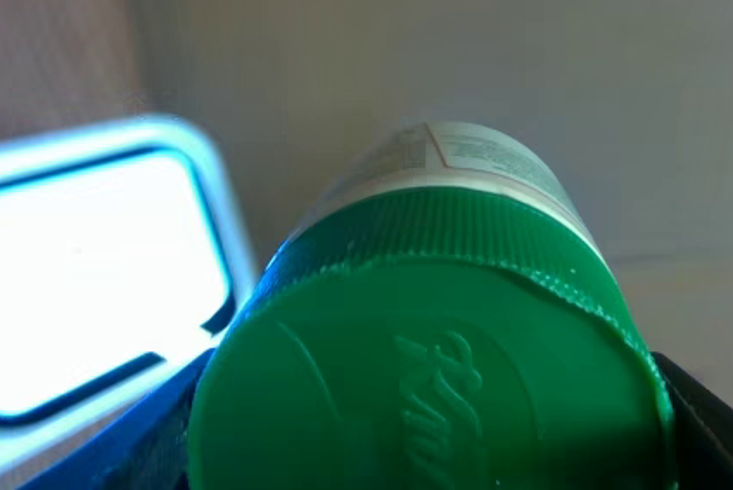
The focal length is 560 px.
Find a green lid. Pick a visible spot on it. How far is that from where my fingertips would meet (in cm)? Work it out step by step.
Where the fingertips would meet: pixel (448, 382), depth ≈ 9.5 cm
Green lid: pixel (433, 362), depth ≈ 6.9 cm
Forward = object depth − fingertip depth = 6.9 − 9.5 = -2.6 cm
Right of the fingertips ≈ -0.2 cm
Down from the fingertips ≈ -1.2 cm
Total distance = √(forward² + right² + down²) = √((-2.6)² + (-0.2)² + (-1.2)²) = 2.9 cm
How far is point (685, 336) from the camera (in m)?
0.199
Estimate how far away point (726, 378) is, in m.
0.195
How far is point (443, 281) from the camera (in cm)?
6.7
